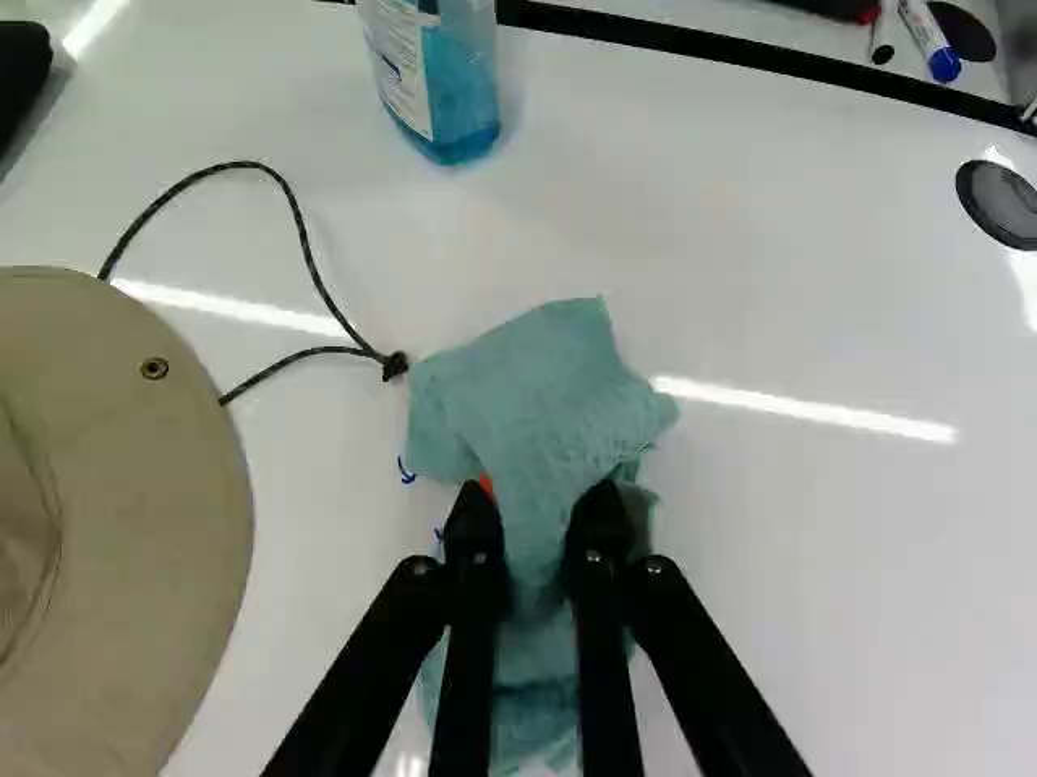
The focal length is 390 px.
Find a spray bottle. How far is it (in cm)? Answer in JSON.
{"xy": [439, 80], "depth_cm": 21.4}
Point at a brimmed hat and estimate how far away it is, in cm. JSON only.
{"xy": [120, 534], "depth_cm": 17.9}
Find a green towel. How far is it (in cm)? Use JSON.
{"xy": [535, 405], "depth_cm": 14.6}
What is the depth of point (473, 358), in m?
0.17
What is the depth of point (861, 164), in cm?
29.6
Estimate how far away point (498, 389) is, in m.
0.15
